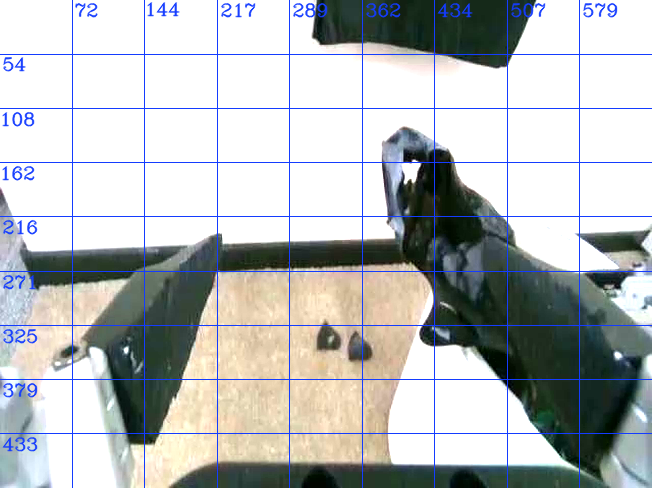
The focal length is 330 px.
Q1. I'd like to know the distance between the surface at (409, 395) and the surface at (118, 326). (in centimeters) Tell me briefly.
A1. Close to 40.2 cm.

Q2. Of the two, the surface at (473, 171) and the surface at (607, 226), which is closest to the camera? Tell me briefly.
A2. Closer: the surface at (473, 171)

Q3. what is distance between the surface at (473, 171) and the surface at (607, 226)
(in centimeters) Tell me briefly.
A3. 51.3 cm or so.

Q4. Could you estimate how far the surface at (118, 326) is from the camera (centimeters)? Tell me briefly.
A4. Estimated at 7.5 cm.

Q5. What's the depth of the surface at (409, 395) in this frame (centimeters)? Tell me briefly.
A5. 42.2 cm or so.

